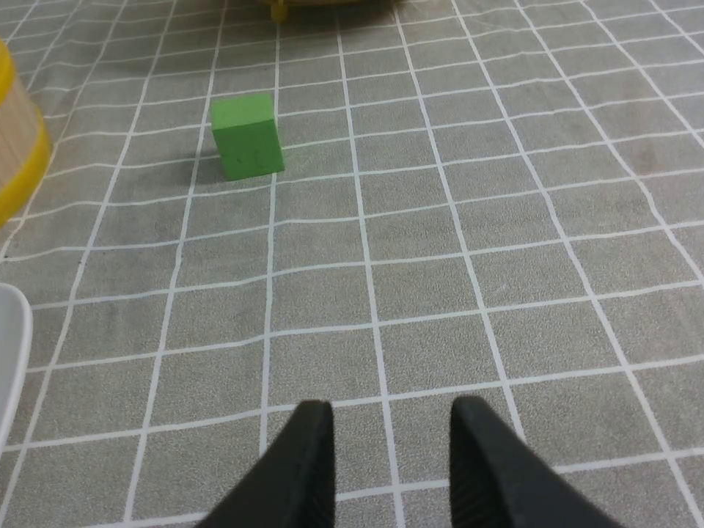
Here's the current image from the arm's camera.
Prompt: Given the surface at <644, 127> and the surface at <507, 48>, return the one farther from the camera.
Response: I'd go with the surface at <507, 48>.

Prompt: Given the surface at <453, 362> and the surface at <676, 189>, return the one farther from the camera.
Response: I'd go with the surface at <676, 189>.

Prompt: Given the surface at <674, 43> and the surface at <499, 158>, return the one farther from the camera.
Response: I'd go with the surface at <674, 43>.

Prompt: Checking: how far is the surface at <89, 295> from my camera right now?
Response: The surface at <89, 295> sits about 33.7 cm away.

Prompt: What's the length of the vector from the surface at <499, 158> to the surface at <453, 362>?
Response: 15.5 cm

